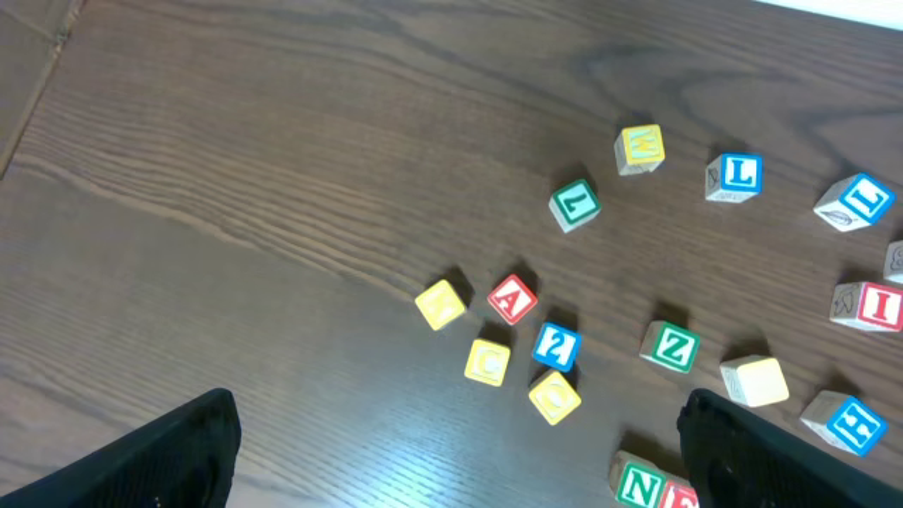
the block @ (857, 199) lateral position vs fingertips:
right 0.305 m
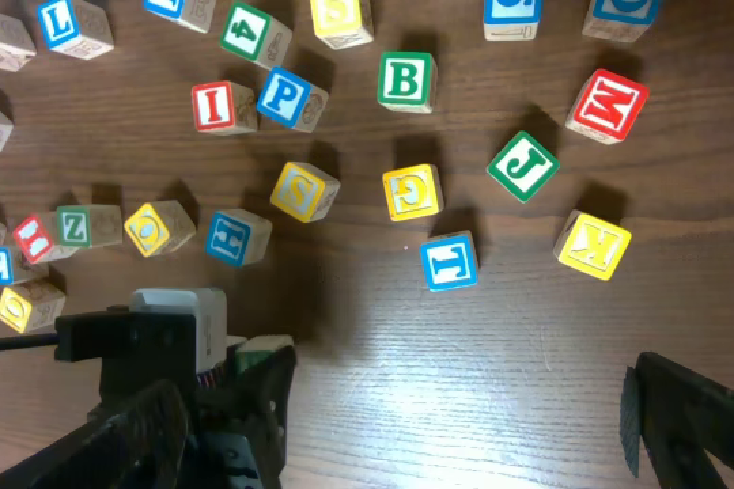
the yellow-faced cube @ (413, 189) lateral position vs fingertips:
right 0.011 m
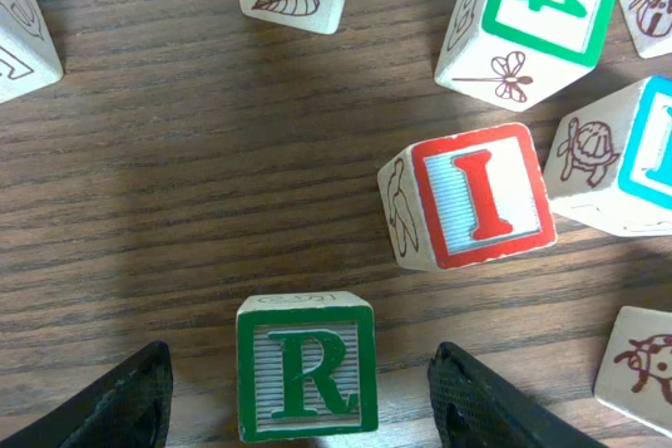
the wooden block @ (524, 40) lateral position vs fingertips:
right 0.054 m
